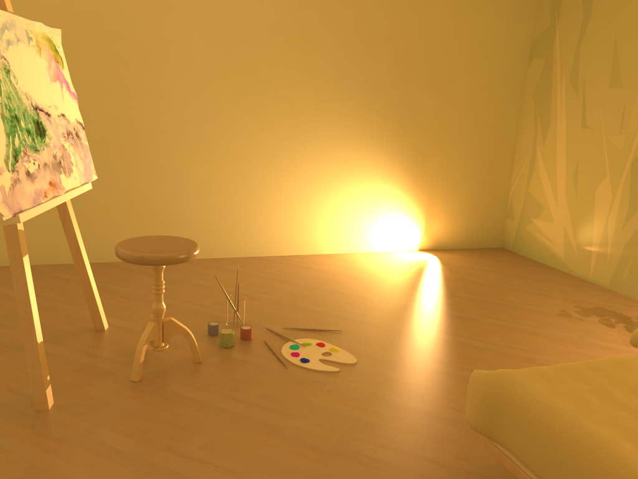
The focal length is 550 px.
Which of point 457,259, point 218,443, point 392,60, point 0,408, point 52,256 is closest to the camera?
point 218,443

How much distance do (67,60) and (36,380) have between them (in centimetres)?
230

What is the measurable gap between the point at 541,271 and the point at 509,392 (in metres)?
3.07

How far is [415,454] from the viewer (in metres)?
1.93

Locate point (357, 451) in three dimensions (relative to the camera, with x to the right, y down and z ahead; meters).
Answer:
(0.13, 0.74, 1.93)

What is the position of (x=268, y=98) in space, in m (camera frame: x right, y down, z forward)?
(-0.37, -1.03, 4.03)

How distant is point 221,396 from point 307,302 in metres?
1.21

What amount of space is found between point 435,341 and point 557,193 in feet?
7.29

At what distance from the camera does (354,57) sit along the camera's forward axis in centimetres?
418

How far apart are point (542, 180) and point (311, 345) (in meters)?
2.85

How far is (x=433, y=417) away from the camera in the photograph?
2.18m

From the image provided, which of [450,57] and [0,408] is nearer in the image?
[0,408]

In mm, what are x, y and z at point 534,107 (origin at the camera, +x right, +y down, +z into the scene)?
(1820, -1114, 4673)

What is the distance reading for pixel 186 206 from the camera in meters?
4.01

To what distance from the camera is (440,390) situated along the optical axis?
239 cm

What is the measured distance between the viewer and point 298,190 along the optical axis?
4281 millimetres

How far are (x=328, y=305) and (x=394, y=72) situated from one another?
2.04 m

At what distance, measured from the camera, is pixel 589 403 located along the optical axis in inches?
58.7

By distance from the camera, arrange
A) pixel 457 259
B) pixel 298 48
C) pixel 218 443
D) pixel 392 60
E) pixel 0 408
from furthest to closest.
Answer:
pixel 457 259 → pixel 392 60 → pixel 298 48 → pixel 0 408 → pixel 218 443

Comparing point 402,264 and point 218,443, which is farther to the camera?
point 402,264

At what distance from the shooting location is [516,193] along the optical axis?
490 cm

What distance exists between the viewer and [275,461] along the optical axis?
185cm
